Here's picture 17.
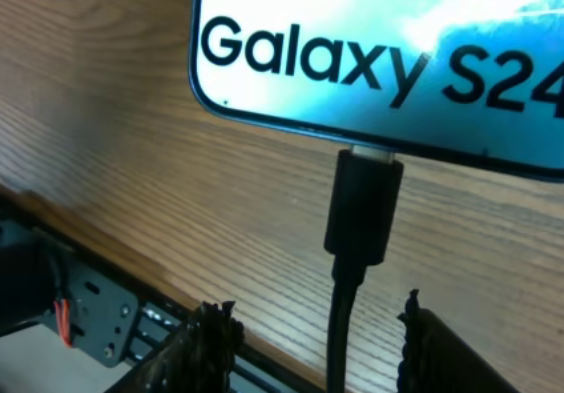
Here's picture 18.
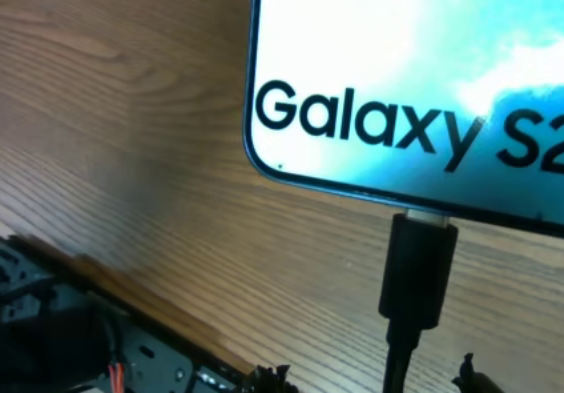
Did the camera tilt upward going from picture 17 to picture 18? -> yes
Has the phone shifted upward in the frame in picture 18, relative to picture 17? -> no
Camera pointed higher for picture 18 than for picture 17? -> yes
